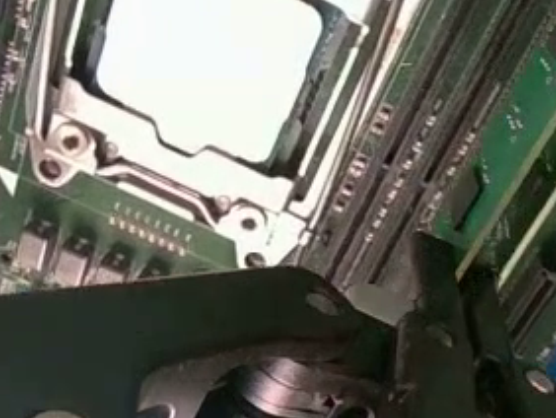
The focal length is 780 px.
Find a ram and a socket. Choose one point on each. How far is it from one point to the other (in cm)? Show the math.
Ram: at (547, 95), depth ≈ 15.9 cm
Socket: at (213, 46), depth ≈ 17.2 cm
Offset in the image plane ≈ 7.2 cm
Depth offset = 17.2 − 15.9 = 1.3 cm
Distance = √(offset in the image plane² + depth offset²) = √(7.2² + 1.3²) = 7.3 cm
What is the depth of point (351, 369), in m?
0.12
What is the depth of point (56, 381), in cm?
7.9
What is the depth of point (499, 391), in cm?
13.0
